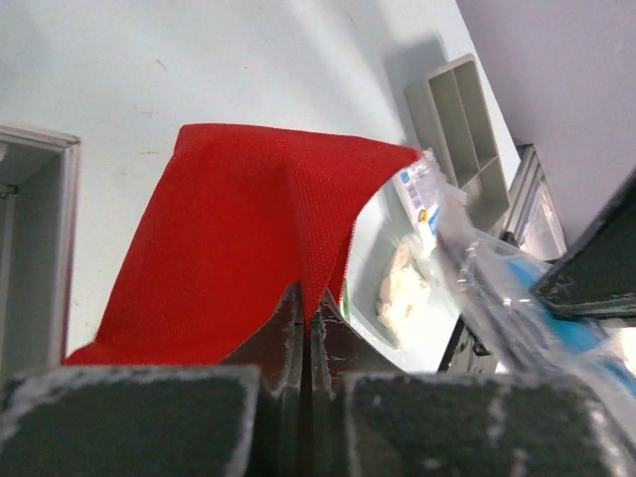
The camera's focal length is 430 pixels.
### Please report the distance between the lens and the surface at <1, 278>. (Unit: cm) Just the number.
24

### Give an estimate of the distance between the surface at <124, 122> and the red pouch @ <238, 230>. (Unit: cm) Just the number.
19

### nearer the camera? the surface at <342, 365> or the red pouch @ <238, 230>
surface at <342, 365>

